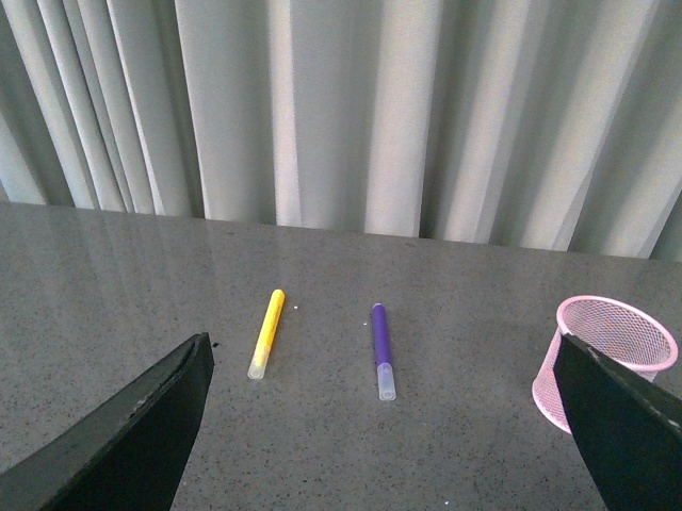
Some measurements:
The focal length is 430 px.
### Do you need to move left to be aligned with the purple pen at pixel x=380, y=349?
A. Yes B. No
B

### Is the fingertip distance to the cup at pixel x=616, y=326 shorter than 30 inches?
A. Yes B. No
A

### How far off are the gripper fingertips from the yellow marker at pixel x=268, y=333?
A. 33 inches B. 49 inches C. 22 inches D. 15 inches
D

### Along the gripper's pointing direction, how far is the fingertip plane from the purple pen at pixel x=380, y=349?
A. 10 inches B. 5 inches
A

